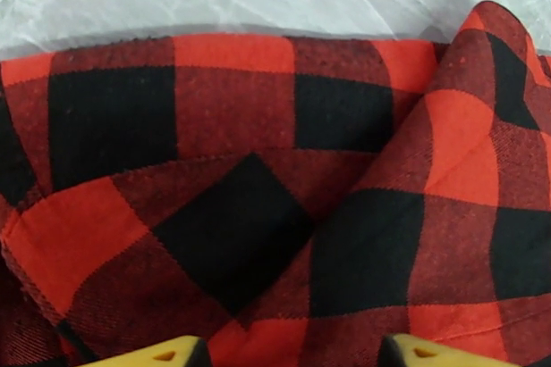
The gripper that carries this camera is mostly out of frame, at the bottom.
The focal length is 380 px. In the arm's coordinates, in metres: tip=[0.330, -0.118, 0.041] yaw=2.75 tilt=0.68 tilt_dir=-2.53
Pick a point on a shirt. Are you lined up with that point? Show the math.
Shirt: at (307, 201)
Spot straight below the gripper: (288, 338)
Offset right in the picture ≈ 0.011 m
Offset up in the picture ≈ 0.040 m
Picture right, in the arm's axes = (cos(yaw), sin(yaw)) = (cos(2.75), sin(2.75)) = (-0.924, 0.382)
Picture up, in the arm's axes = (-sin(yaw), cos(yaw)) = (-0.382, -0.924)
Move = offset right × picture right + offset up × picture up = 0.011 × (-0.924, 0.382) + 0.040 × (-0.382, -0.924) = (-0.025, -0.033) m
Target = tip + move = (0.330, -0.118) + (-0.025, -0.033) = (0.305, -0.151) m
Length of the move = √((-0.025)² + (-0.033)²) = 0.041 m
Lined up (within 0.02 m)? 0.041 ≥ 0.02, so no
